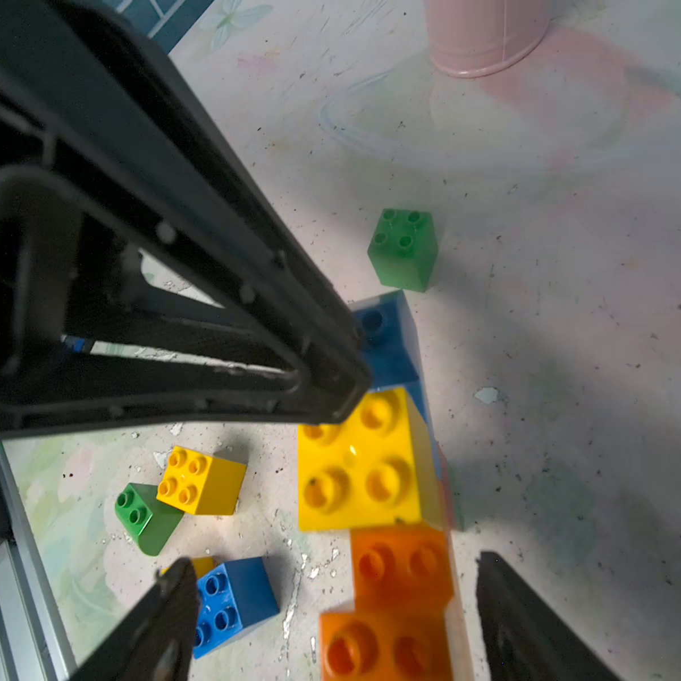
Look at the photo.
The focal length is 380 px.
Query: Consider two claims. First: the orange brick near x=398, y=557 is farther from the lens than the yellow brick near x=201, y=480. Second: the yellow brick near x=201, y=480 is farther from the lens than the orange brick near x=398, y=557. Which one is wrong, the second claim or the first claim?
A) the first claim
B) the second claim
Result: A
Query: With the photo rotated by two full turns, is the orange brick near x=398, y=557 to the left or right of the yellow brick near x=201, y=480?
A) right
B) left
Result: A
Query: Would the orange brick near x=398, y=557 need a longer hook than the yellow brick near x=201, y=480 to pull it in to the camera?
A) yes
B) no
Result: B
Query: To widen the gap between the green brick near x=148, y=518 and the orange brick near x=398, y=557 by nudging only the orange brick near x=398, y=557, which side of the orange brick near x=398, y=557 do you touch, right or left, in the camera's view?
A) left
B) right
Result: A
Query: If this photo were flipped top to bottom, which half would the green brick near x=148, y=518 appear in, right or left?
A) left
B) right
Result: A
Query: Someone sees this photo reflected in a mirror. Which half, right or left, should they look at to find the yellow brick near x=201, y=480?
A) left
B) right
Result: B
